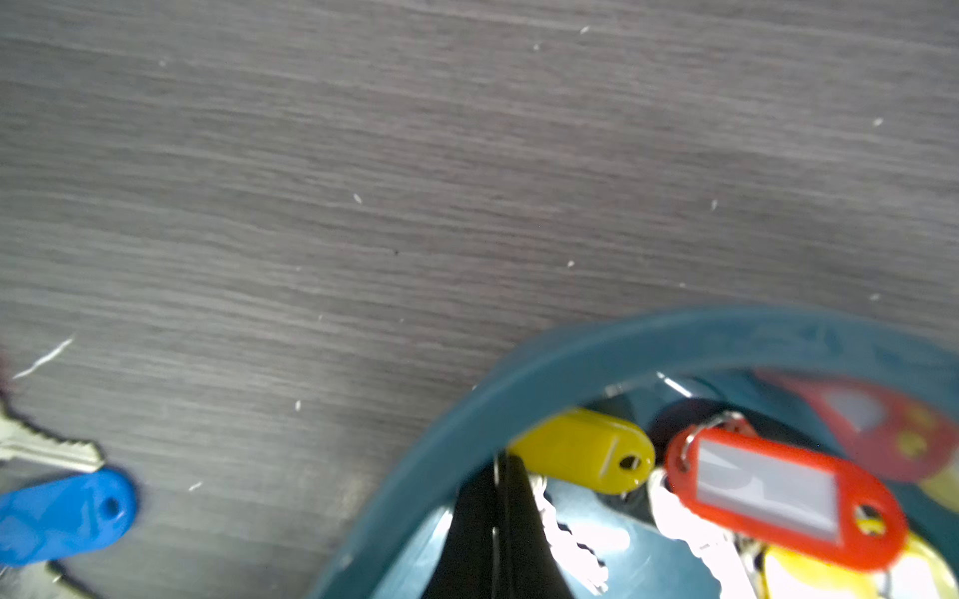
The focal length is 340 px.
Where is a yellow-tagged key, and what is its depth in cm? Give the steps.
Position in the image: (591, 450)
Edges: (529, 431), (652, 468)
Size in pixels = √((652 − 529)² + (468 − 431)²) = 128 px
Real size ≈ 3.3 cm
Distance from the camera = focal length × real size ÷ size in pixels = 340 × 3.3 ÷ 128 = 8.8 cm
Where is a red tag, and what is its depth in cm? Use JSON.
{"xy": [787, 495], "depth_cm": 8.1}
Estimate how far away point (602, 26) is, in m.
0.094
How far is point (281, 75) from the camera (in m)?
0.097
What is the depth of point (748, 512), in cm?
8.0
